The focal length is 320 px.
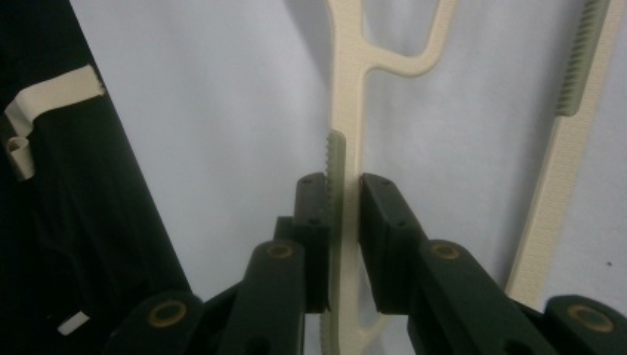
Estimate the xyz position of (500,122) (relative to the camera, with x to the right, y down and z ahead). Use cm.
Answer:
(7.1, -2.1, 12.1)

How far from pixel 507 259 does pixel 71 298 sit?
301 millimetres

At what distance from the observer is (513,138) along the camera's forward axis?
120 millimetres

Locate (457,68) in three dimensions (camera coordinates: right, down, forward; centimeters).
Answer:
(5.5, -4.2, 12.2)

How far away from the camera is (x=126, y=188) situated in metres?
0.236

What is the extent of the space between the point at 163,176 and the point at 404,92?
10.7 centimetres

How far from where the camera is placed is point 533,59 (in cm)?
11.8

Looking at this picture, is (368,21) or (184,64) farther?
(184,64)

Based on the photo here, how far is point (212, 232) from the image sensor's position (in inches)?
5.43

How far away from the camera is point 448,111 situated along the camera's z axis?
0.123 metres

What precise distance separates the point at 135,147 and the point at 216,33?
2.42 inches

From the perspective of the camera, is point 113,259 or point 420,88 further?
point 113,259

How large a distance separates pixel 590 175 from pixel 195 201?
0.495 ft

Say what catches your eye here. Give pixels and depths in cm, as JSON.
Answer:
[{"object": "thin ribbed bar", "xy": [345, 89], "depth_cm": 9.1}]

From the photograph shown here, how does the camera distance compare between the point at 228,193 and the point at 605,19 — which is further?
the point at 228,193

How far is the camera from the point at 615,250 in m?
0.116

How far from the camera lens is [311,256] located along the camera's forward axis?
7.2cm

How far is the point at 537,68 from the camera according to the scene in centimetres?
11.8
